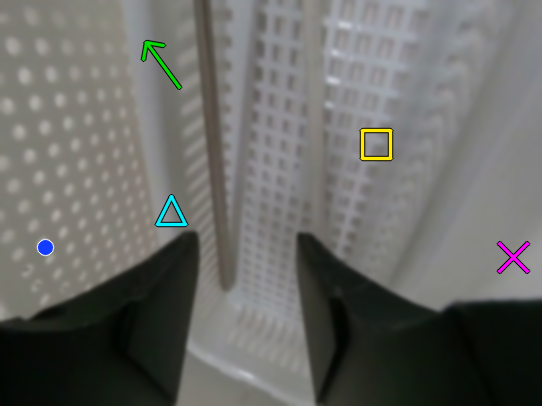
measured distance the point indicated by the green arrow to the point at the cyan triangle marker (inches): 2.8
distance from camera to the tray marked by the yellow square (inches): 5.8
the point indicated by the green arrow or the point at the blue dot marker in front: point indicated by the green arrow
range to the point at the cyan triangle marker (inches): 6.6
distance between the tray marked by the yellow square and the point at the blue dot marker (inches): 5.2
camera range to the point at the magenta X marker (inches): 6.2
